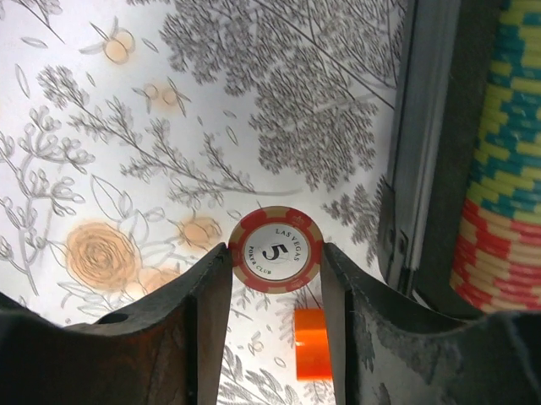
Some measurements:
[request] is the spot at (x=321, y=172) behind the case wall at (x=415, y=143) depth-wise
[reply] yep
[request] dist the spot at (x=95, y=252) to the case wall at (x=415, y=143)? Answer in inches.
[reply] 6.5 in
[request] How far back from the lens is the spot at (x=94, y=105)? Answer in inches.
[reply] 6.8 in
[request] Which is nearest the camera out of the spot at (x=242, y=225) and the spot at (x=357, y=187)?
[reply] the spot at (x=242, y=225)
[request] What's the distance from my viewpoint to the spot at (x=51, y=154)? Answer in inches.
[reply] 7.1 in
